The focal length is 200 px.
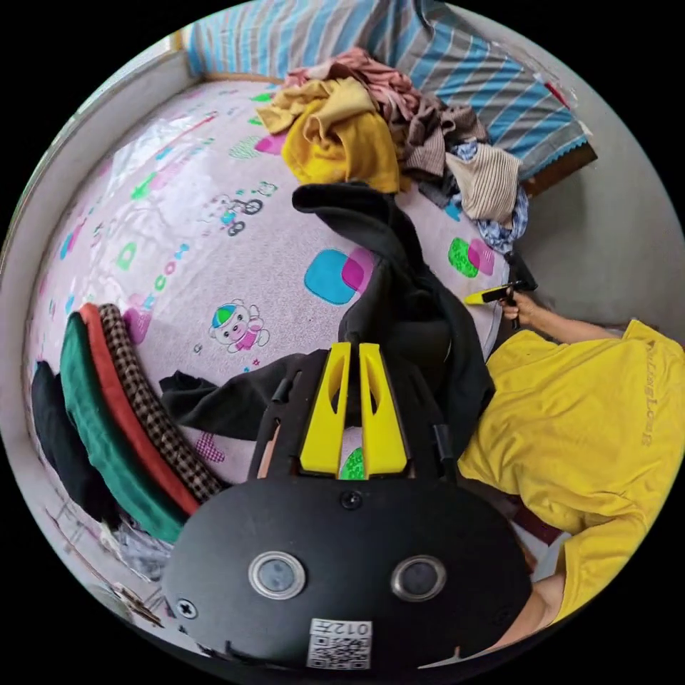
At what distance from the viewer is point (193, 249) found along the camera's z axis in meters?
0.38

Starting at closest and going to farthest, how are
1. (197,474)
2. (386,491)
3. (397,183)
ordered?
(386,491)
(197,474)
(397,183)

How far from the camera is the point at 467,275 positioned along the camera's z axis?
1.749ft

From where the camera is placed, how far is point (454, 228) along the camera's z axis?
53.4 centimetres

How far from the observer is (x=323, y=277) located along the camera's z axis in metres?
0.44

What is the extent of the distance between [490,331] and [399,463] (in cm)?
66.8

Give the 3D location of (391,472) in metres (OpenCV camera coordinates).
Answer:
(0.015, 0.043, 0.061)

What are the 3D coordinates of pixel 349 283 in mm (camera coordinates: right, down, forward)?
(8, -153, 454)

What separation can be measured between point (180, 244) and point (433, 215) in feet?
2.40

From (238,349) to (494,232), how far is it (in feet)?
2.92

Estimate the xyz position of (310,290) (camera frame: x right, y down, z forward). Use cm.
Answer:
(-8.2, -13.1, 43.5)

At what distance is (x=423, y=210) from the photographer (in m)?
0.51

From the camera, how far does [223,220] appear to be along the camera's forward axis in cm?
39.2

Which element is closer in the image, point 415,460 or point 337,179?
point 415,460

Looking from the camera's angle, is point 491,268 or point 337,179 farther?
point 491,268

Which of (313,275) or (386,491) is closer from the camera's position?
(386,491)

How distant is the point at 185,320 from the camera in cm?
37.3

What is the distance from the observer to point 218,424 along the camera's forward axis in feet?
1.18

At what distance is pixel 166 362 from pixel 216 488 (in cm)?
31.3

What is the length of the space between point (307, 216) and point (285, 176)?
6.62 inches

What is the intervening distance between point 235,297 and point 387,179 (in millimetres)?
509

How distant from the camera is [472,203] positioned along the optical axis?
1.605 feet

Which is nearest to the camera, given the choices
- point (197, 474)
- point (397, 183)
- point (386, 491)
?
point (386, 491)
